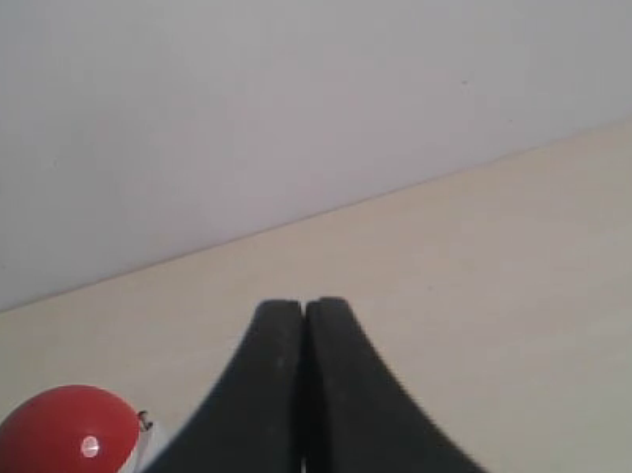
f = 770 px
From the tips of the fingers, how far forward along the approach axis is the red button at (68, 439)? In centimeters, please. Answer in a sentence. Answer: Ignoring sideways offset, the red button at (68, 439) is ahead of the fingertips along the tool axis by 23.1 cm.
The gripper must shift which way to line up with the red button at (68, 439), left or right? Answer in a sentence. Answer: To line up with the red button at (68, 439), the gripper must shift left.
